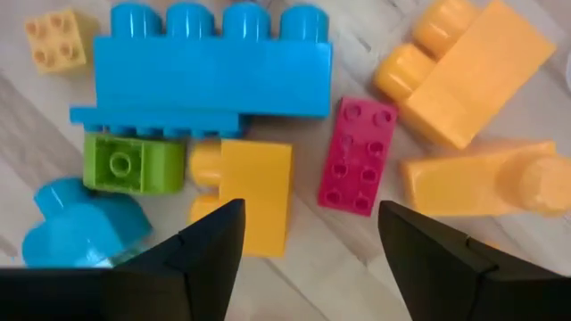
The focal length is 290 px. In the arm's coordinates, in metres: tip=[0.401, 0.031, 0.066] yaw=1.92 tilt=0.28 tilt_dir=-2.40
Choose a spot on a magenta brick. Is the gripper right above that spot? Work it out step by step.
Magenta brick: pixel (357, 156)
Going straight down, the gripper lands at: (316, 179)
Error right in the image ≈ 0.022 m
Error up in the image ≈ 0.016 m
Image right, in the arm's axes = (cos(yaw), sin(yaw)) = (cos(1.92), sin(1.92)) = (-0.342, 0.940)
Image up, in the arm's axes = (-sin(yaw), cos(yaw)) = (-0.940, -0.342)
Move = error right × image right + error up × image up = 0.022 × (-0.342, 0.940) + 0.016 × (-0.940, -0.342) = (-0.023, 0.015) m
Target = tip + move = (0.401, 0.031) + (-0.023, 0.015) = (0.378, 0.046) m
Distance to move = √((-0.023)² + 0.015²) = 0.027 m
Lined up (within 0.02 m)? 0.027 ≥ 0.02, so no
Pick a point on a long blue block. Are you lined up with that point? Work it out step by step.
Long blue block: pixel (214, 66)
Going straight down, the gripper lands at: (316, 179)
Error right in the image ≈ -0.054 m
Error up in the image ≈ 0.063 m
Image right, in the arm's axes = (cos(yaw), sin(yaw)) = (cos(1.92), sin(1.92)) = (-0.342, 0.940)
Image up, in the arm's axes = (-sin(yaw), cos(yaw)) = (-0.940, -0.342)
Move = error right × image right + error up × image up = -0.054 × (-0.342, 0.940) + 0.063 × (-0.940, -0.342) = (-0.041, -0.072) m
Target = tip + move = (0.401, 0.031) + (-0.041, -0.072) = (0.360, -0.041) m
Distance to move = √((-0.041)² + (-0.072)²) = 0.083 m
Lined up (within 0.02 m)? 0.083 ≥ 0.02, so no
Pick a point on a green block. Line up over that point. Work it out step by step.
Green block: pixel (125, 165)
Going straight down, the gripper lands at: (316, 179)
Error right in the image ≈ -0.117 m
Error up in the image ≈ 0.010 m
Image right, in the arm's axes = (cos(yaw), sin(yaw)) = (cos(1.92), sin(1.92)) = (-0.342, 0.940)
Image up, in the arm's axes = (-sin(yaw), cos(yaw)) = (-0.940, -0.342)
Move = error right × image right + error up × image up = -0.117 × (-0.342, 0.940) + 0.010 × (-0.940, -0.342) = (0.031, -0.113) m
Target = tip + move = (0.401, 0.031) + (0.031, -0.113) = (0.432, -0.082) m
Distance to move = √(0.031² + (-0.113)²) = 0.117 m
Lined up to begin with (within 0.02 m)? 0.117 ≥ 0.02, so no
